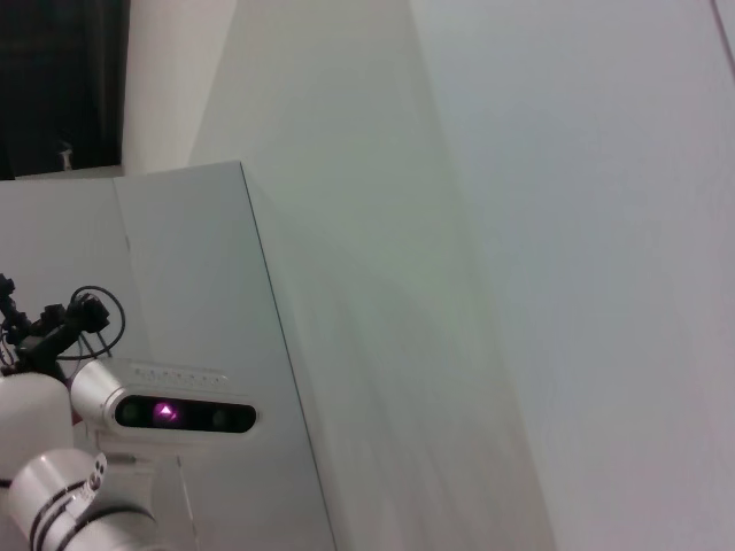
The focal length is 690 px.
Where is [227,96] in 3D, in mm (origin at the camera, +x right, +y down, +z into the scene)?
(-369, -455, 1756)

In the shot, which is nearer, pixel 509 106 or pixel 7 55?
pixel 509 106

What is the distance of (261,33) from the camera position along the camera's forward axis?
1470 mm

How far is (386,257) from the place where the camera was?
43.89 inches

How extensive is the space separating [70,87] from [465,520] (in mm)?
3134

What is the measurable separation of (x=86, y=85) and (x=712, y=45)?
3433 mm

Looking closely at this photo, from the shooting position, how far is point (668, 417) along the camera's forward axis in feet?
2.035

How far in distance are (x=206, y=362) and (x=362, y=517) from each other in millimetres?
520

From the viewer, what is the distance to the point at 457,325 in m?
0.953

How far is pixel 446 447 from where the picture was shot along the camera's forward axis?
3.416 feet

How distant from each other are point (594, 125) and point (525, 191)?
0.402 ft

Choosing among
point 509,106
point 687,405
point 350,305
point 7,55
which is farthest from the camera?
point 7,55

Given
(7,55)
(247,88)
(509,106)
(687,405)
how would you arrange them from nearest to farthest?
(687,405)
(509,106)
(247,88)
(7,55)

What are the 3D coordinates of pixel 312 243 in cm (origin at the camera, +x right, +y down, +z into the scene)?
(-12.5, -6.8, 139.3)

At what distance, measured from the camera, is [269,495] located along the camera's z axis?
1613 mm

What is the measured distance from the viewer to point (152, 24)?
2419mm

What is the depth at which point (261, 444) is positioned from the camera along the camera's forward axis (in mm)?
1626

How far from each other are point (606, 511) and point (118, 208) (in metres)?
1.318

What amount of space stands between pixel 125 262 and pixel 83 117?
2263mm

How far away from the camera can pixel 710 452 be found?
0.585 metres

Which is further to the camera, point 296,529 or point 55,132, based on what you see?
point 55,132

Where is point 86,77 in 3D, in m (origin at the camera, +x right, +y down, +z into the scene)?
(-1.390, -0.967, 3.386)

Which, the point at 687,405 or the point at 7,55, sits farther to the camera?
the point at 7,55
